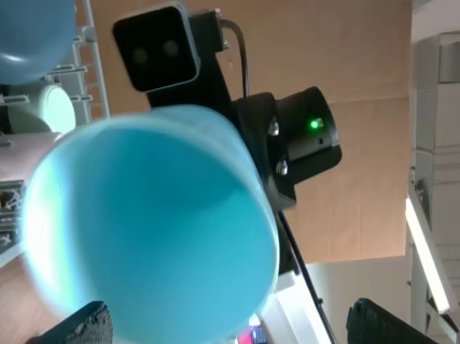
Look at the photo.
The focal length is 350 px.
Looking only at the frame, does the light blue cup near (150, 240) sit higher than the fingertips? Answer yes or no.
Yes.

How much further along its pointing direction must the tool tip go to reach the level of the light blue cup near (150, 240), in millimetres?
About 47 millimetres.

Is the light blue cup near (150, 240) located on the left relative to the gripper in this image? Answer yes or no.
Yes.

